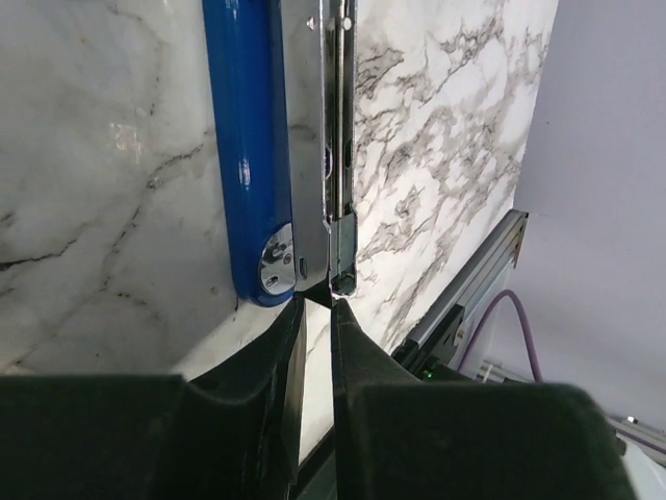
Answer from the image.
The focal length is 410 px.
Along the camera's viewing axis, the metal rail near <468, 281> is 45 centimeters out.
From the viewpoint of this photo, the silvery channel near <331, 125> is 12 centimeters away.
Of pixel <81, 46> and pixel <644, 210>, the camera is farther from pixel <644, 210>.
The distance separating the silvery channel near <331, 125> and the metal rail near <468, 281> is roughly 37 centimeters.
